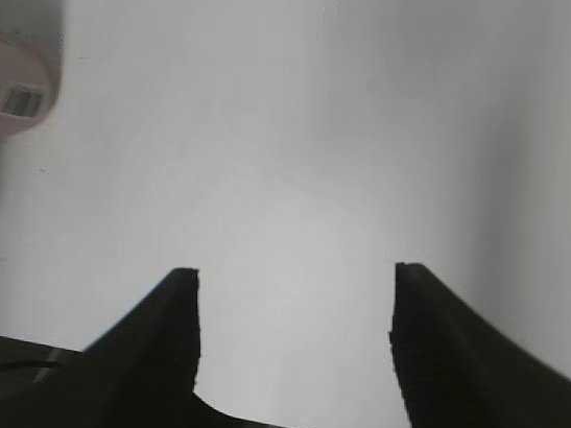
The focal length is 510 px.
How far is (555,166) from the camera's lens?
11.48 inches

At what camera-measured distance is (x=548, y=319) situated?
307 millimetres

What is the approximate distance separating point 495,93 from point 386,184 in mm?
80

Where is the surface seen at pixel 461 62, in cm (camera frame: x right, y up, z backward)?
(10.1, 8.7, -28.9)

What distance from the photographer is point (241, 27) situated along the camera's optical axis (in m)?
0.303

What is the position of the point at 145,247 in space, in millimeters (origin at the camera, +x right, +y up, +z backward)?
(-90, -22, -335)

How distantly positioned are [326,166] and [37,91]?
0.181 metres

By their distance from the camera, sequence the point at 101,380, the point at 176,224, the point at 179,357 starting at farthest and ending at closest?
1. the point at 176,224
2. the point at 179,357
3. the point at 101,380

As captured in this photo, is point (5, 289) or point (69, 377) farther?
point (5, 289)

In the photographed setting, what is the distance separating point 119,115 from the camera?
323 millimetres

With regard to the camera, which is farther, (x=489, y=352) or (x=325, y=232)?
(x=325, y=232)

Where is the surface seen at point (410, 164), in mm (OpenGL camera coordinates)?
(75, 30, -303)

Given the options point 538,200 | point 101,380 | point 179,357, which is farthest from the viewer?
point 538,200

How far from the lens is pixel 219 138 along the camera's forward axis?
31.7 centimetres

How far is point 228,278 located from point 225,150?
3.21 inches

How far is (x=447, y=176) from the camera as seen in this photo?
0.301 m

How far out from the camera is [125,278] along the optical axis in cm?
34.0

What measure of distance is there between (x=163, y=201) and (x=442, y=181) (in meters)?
0.173

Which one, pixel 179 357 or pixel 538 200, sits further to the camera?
pixel 538 200

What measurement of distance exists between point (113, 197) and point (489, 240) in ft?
0.770

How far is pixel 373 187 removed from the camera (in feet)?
1.012

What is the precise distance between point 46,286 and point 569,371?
33.5 centimetres

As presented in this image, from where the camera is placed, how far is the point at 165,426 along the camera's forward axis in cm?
9.8
